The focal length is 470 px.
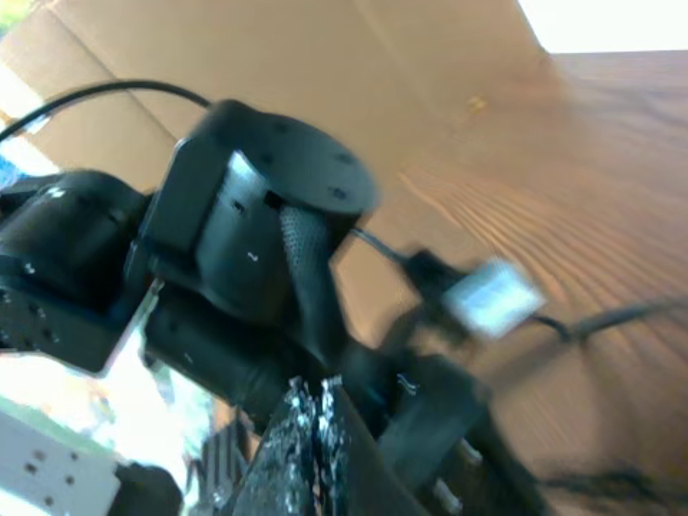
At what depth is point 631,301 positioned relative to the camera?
40.5 centimetres

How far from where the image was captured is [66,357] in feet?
0.557

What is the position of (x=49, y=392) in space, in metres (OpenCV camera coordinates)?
(-0.629, 0.287, 0.933)

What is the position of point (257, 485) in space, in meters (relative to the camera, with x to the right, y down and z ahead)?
(-0.012, 0.031, 0.062)

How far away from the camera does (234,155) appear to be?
0.469 feet

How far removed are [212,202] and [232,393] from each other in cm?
8.2

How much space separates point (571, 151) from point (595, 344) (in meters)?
0.302

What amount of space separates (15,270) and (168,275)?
0.175 feet

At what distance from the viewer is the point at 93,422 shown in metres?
0.983

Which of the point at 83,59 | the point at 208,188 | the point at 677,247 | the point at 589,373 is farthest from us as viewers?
the point at 83,59

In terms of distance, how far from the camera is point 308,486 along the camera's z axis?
62mm

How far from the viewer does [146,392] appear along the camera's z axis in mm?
985

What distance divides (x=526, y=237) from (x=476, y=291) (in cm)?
34.3

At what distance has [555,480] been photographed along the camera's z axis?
1.113 feet

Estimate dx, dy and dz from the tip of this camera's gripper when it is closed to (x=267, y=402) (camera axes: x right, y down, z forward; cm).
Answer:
(-2.2, 2.4, 9.1)

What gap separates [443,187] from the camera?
0.746 m

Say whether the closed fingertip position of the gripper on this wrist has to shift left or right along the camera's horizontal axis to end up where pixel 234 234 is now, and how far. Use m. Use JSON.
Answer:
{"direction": "left", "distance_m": 0.027}

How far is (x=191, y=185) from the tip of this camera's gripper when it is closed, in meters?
0.089

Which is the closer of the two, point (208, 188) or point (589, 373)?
point (208, 188)

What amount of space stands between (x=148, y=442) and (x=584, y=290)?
3.188 ft

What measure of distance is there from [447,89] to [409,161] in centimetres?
14.2

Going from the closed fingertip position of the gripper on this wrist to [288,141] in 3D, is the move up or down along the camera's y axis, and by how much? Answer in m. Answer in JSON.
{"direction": "up", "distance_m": 0.075}

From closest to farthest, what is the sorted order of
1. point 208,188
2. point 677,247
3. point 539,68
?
point 208,188, point 677,247, point 539,68

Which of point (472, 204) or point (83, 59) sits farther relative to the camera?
point (83, 59)

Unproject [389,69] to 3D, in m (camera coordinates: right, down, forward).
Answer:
(0.077, -0.331, 0.824)

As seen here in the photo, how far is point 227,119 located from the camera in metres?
0.151

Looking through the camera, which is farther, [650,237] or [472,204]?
[472,204]
